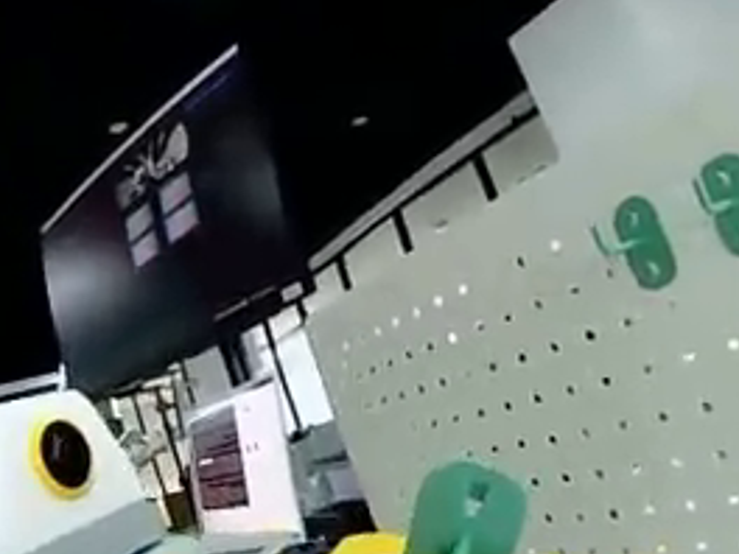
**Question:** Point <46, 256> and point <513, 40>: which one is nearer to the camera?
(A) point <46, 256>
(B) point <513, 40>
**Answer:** A

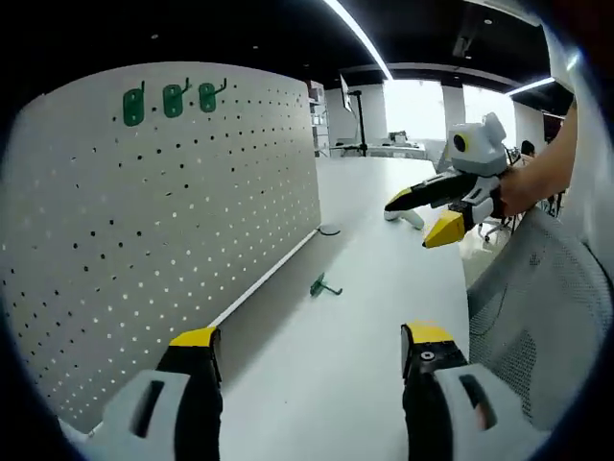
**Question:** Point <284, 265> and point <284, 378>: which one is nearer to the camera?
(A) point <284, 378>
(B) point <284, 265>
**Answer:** A

